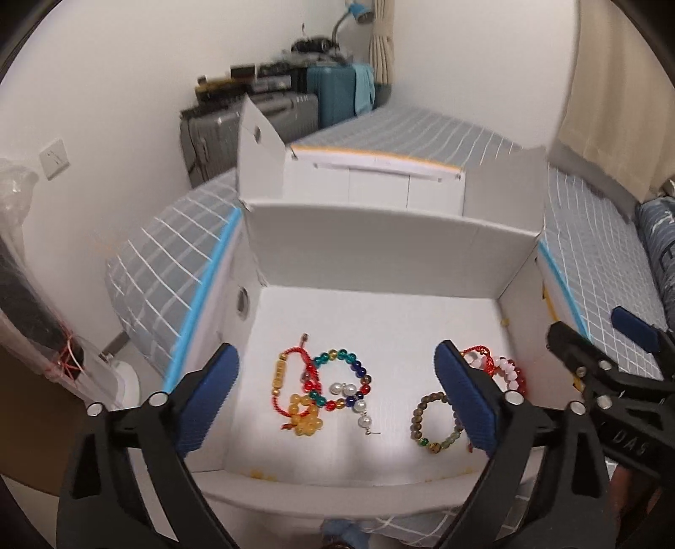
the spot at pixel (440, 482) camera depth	17 centimeters
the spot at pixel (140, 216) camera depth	67 centimeters
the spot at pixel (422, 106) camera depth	102 centimeters
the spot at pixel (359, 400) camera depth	23 centimeters
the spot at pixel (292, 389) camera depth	23 centimeters
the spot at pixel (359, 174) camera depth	44 centimeters
